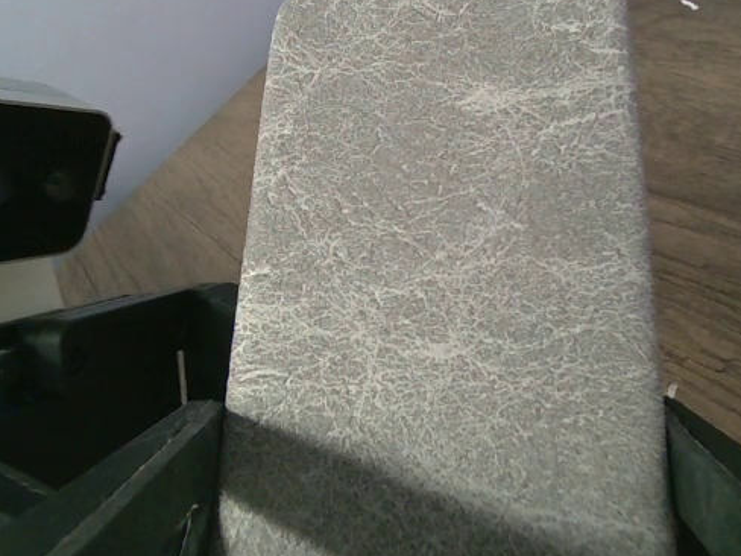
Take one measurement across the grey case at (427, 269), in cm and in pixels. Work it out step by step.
True size: about 6.3 cm
Opposite edges: (243, 269), (648, 271)
Size in the image = sqrt((648 - 243)^2 + (271 - 269)^2) = 405 px
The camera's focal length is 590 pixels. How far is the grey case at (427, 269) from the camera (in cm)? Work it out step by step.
Distance from the camera = focal length * true size / size in the image = 590 * 6.3 / 405 = 9.2 cm
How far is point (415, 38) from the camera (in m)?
0.105
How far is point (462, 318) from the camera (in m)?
0.087
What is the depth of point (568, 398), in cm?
8.1
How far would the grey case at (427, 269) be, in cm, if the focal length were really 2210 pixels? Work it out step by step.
Distance from the camera = focal length * true size / size in the image = 2210 * 6.3 / 405 = 34.4 cm
